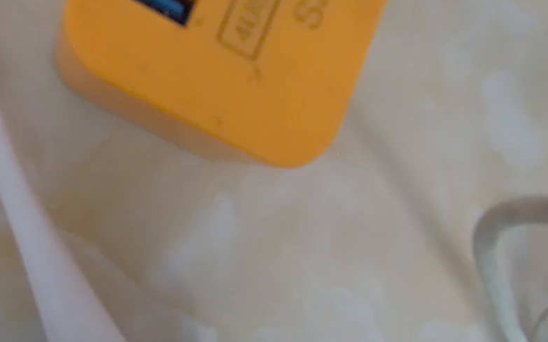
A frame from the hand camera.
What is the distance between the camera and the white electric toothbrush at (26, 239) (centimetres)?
7.7 cm from the camera.

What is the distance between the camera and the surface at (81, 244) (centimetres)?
9.2 cm from the camera.

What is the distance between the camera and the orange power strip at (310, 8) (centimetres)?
8.0 cm from the camera.

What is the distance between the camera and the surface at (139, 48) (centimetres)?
6.7 cm from the camera.

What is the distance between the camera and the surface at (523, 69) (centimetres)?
14.2 cm from the camera.

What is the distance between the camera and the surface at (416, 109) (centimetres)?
12.8 cm from the camera.

